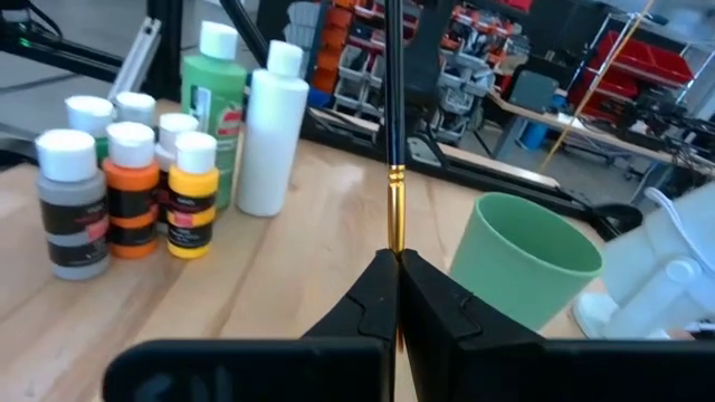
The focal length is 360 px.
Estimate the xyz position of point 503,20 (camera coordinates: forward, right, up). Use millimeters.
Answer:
(1851, 737, 936)

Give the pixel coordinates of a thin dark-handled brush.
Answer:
[392, 112]

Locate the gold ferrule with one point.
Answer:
(393, 218)

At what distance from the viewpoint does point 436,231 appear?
44.6 centimetres

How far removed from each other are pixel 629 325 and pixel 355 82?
2.00 metres

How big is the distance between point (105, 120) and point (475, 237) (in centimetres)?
26.9

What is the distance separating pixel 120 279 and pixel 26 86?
8.675ft

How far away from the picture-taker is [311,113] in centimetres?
55.9

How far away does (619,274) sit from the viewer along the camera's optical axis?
336 mm

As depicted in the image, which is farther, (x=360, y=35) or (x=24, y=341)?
(x=360, y=35)

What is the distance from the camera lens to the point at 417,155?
58.1 centimetres

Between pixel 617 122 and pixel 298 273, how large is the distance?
271.9 cm

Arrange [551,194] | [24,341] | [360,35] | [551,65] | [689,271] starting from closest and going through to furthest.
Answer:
[24,341] → [689,271] → [551,194] → [551,65] → [360,35]

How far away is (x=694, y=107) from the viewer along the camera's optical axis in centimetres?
393.1

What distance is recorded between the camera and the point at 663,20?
12.494 ft

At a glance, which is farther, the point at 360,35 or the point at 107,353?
the point at 360,35

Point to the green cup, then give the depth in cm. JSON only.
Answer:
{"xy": [520, 262], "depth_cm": 20.9}

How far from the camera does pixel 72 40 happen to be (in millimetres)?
567

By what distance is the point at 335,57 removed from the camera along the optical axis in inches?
88.15

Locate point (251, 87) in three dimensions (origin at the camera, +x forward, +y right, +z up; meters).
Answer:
(0.308, -0.091, 0.098)
